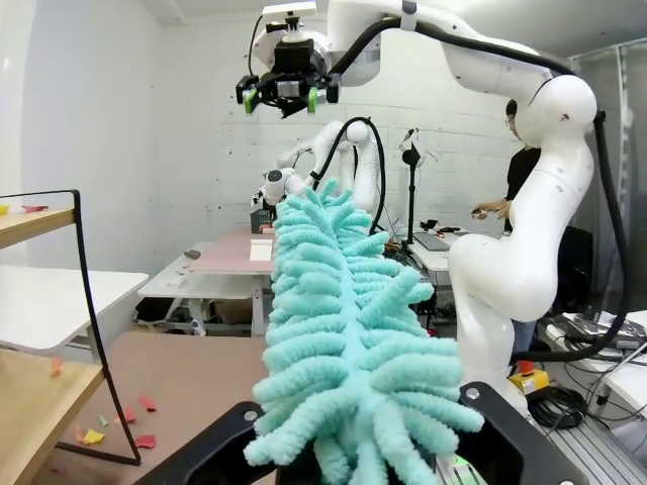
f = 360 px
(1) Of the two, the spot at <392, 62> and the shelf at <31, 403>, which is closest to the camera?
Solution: shelf at <31, 403>
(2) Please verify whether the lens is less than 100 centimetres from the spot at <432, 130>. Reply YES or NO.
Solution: NO.
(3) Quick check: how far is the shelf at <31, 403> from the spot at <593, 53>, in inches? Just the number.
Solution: 159.7
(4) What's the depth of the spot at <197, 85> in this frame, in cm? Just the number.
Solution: 289.0
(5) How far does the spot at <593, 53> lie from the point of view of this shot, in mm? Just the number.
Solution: 2373
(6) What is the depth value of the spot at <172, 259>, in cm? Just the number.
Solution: 327.2
